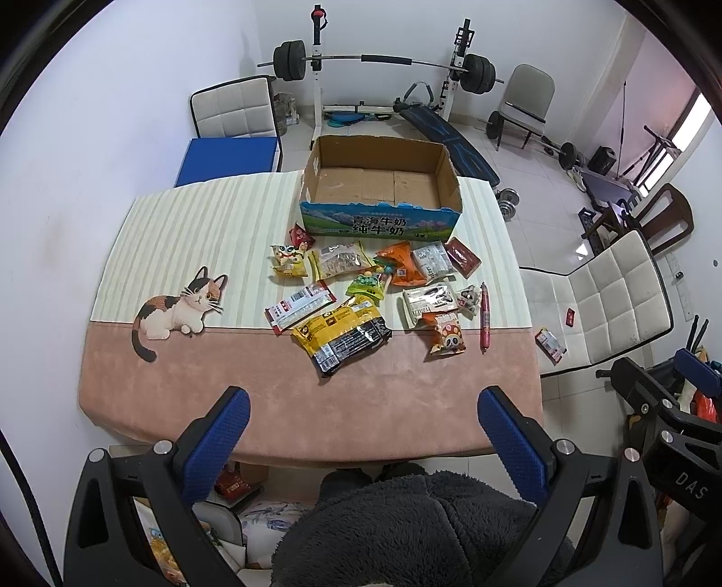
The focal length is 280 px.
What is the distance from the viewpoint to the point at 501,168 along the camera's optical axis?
1736mm

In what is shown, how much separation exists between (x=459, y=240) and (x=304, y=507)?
105.9 centimetres

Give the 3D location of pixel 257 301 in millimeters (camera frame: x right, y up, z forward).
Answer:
(-210, 8, 526)

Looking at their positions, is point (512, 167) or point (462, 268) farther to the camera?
point (512, 167)

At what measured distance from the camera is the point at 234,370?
46.9cm

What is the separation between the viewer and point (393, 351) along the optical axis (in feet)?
1.64

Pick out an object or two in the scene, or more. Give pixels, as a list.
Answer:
- barbell rack (386,58)

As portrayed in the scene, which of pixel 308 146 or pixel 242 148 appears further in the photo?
pixel 308 146

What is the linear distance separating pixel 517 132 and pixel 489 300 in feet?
7.71

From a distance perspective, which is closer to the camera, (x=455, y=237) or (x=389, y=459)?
(x=389, y=459)

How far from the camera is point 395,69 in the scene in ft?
4.85

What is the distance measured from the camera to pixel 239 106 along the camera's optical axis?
886 millimetres

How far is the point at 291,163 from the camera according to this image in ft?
5.47

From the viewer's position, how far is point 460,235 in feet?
2.00

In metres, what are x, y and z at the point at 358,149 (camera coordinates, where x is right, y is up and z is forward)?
(-0.012, 0.389, 0.614)

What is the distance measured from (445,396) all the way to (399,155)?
0.57m

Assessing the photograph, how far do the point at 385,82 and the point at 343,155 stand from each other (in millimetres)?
1640

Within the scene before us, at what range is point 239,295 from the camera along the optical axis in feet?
1.74
